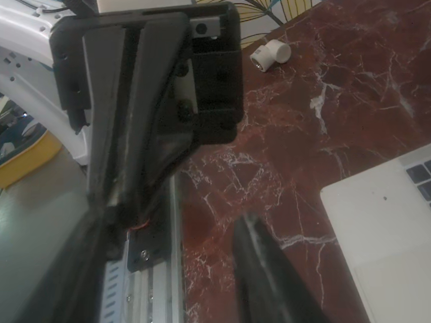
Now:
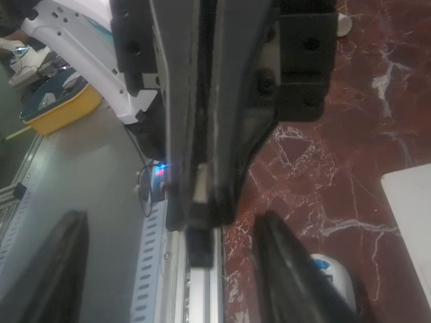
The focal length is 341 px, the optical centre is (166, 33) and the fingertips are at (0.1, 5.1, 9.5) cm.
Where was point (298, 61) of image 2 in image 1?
[213, 91]
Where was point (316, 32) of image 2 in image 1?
[225, 66]
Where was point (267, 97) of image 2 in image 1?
[186, 123]
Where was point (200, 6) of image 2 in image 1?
[124, 49]
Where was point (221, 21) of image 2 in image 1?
[139, 61]
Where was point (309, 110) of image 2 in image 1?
[225, 132]
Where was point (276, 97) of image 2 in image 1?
[194, 123]
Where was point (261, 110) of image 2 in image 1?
[181, 134]
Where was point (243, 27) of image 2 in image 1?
[156, 65]
